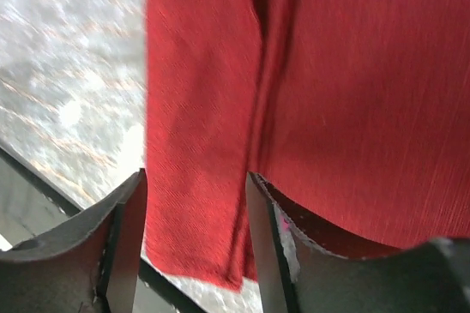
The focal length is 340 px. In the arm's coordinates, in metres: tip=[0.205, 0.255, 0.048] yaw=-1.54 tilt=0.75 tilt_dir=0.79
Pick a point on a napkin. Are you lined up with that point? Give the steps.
Napkin: pixel (340, 73)
Going straight down, the gripper lands at: (229, 155)
Error right in the image ≈ 0.047 m
Error up in the image ≈ 0.047 m
Image right, in the arm's axes = (cos(yaw), sin(yaw)) = (cos(-1.54), sin(-1.54)) = (0.031, -1.000)
Image up, in the arm's axes = (-sin(yaw), cos(yaw)) = (1.000, 0.031)
Move = error right × image right + error up × image up = 0.047 × (0.031, -1.000) + 0.047 × (1.000, 0.031) = (0.048, -0.046) m
New position = tip + move = (0.205, 0.255) + (0.048, -0.046) = (0.253, 0.209) m
Distance to move = √(0.048² + (-0.046)²) = 0.066 m
Lined up (within 0.02 m)? 0.066 ≥ 0.02, so no
